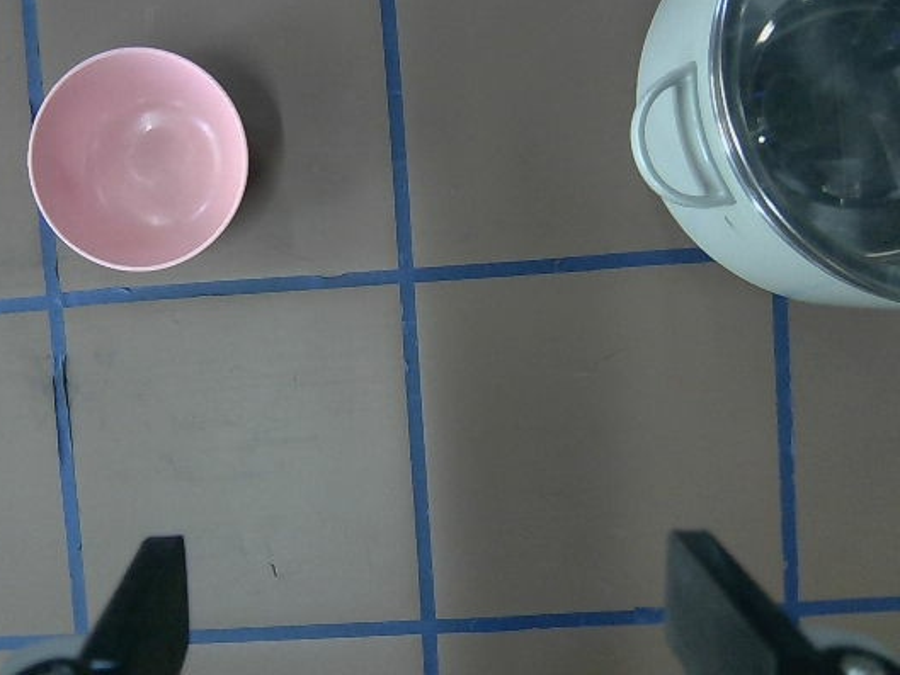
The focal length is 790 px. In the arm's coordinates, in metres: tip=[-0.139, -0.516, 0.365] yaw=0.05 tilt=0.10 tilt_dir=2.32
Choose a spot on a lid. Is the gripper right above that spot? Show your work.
Lid: at (807, 28)
Going straight down, the gripper lands at: (414, 338)
Gap right in the image ≈ 0.231 m
Gap up in the image ≈ 0.189 m
Image right, in the arm's axes = (cos(yaw), sin(yaw)) = (cos(0.05), sin(0.05)) = (0.999, 0.050)
Image up, in the arm's axes = (-sin(yaw), cos(yaw)) = (-0.050, 0.999)
Move = gap right * image right + gap up * image up = 0.231 * (0.999, 0.050) + 0.189 * (-0.050, 0.999) = (0.221, 0.200) m
New position = tip + move = (-0.139, -0.516) + (0.221, 0.200) = (0.082, -0.316) m
Distance to move = sqrt(0.221^2 + 0.200^2) = 0.298 m
Lined up (within 0.02 m)? 0.298 >= 0.02, so no
